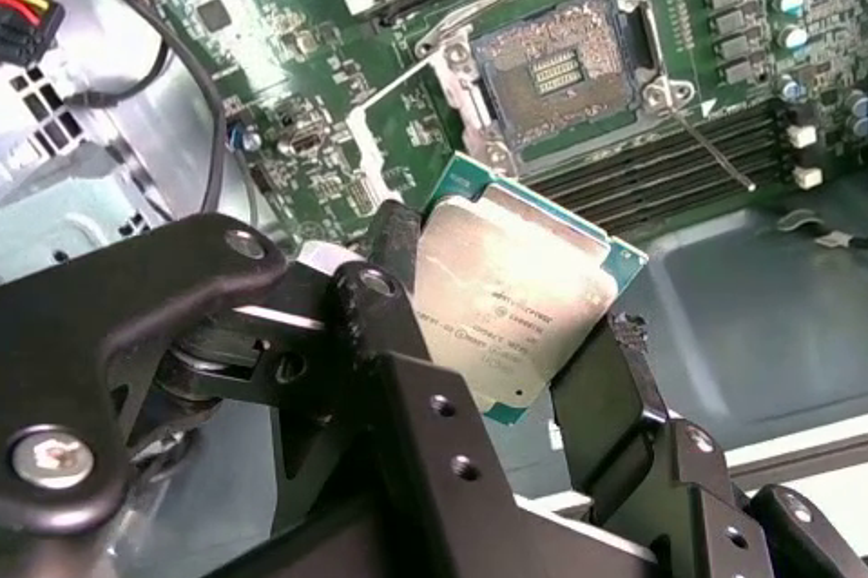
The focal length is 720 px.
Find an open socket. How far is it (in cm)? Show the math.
Location: (555, 75)
Endpoints: (454, 107), (654, 27)
Apparent size = √((654 - 454)² + (107 - 27)²) = 215 px
Real size ≈ 8.6 cm
Depth = focal length × real size / apparent size = 720 × 8.6 / 215 = 28.8 cm
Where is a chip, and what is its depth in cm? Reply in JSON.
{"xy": [501, 281], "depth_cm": 14.6}
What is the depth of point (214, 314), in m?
0.097
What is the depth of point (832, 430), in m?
0.213
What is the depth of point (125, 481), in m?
0.064
